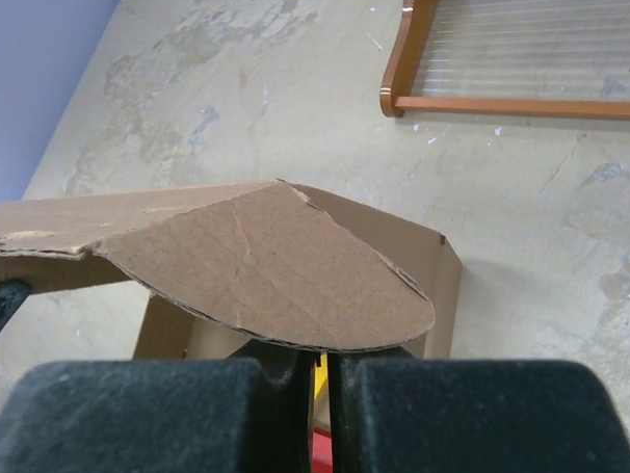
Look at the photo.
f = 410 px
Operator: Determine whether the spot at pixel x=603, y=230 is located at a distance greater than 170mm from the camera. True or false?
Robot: True
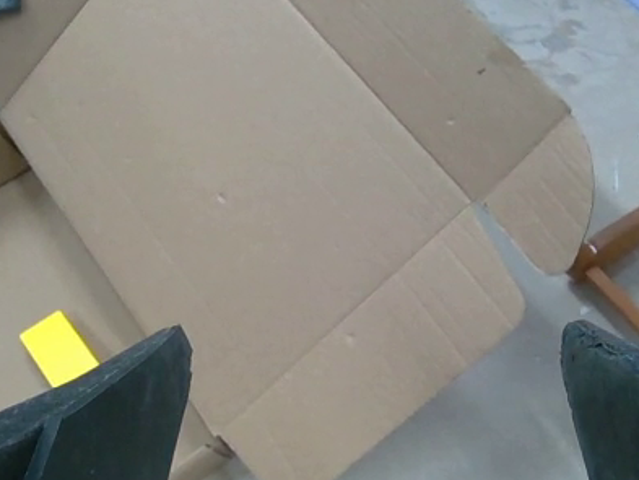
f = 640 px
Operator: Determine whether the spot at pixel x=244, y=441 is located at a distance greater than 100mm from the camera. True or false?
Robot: True
